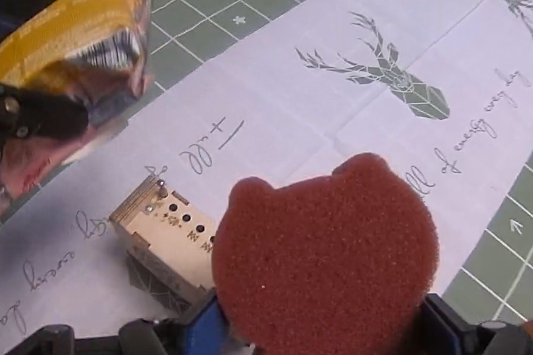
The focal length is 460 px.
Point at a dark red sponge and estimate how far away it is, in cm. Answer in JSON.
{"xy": [324, 267], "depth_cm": 12.8}
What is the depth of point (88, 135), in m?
0.176
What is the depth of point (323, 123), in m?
0.401
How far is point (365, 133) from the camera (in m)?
0.404
